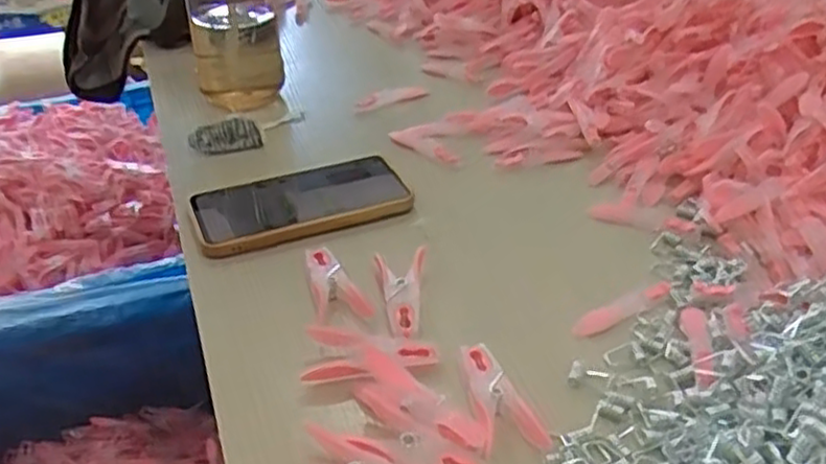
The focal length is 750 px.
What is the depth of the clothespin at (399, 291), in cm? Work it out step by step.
Endpoints: (418, 247), (410, 337)
Physical size ≈ 5.7 cm
Size in pixels = √((418 - 410)² + (337 - 247)²) = 90 px
Depth = focal length · physical size / size in pixels = 750 · 5.7 / 90 = 47.5 cm
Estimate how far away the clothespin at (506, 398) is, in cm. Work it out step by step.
Endpoints: (460, 348), (489, 455)
Physical size ≈ 5.9 cm
Size in pixels = √((489 - 460)² + (455 - 348)²) = 111 px
Depth = focal length · physical size / size in pixels = 750 · 5.9 / 111 = 39.9 cm
